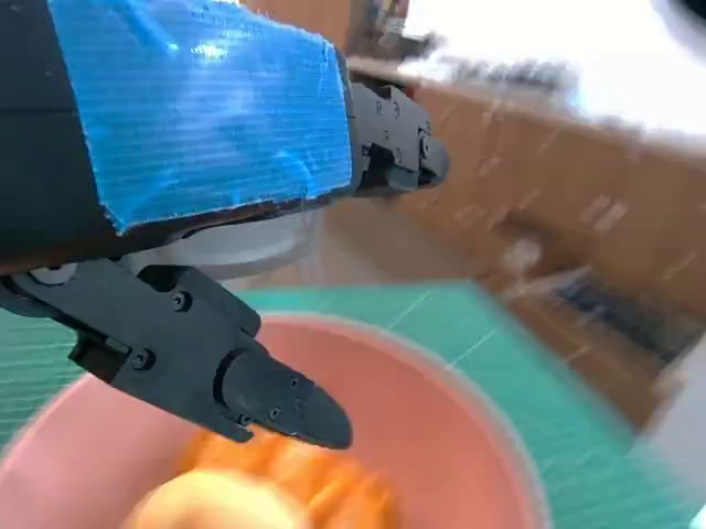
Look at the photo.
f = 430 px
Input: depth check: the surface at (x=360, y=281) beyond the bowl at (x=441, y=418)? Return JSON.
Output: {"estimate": true}
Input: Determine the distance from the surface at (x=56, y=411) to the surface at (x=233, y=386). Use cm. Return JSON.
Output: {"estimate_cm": 12.1}
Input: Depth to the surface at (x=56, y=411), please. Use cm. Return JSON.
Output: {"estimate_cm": 16.6}
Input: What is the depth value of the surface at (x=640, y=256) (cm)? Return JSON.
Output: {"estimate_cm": 149.3}
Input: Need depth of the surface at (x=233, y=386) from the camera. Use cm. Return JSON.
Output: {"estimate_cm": 9.1}
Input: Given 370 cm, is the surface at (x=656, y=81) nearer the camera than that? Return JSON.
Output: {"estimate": true}
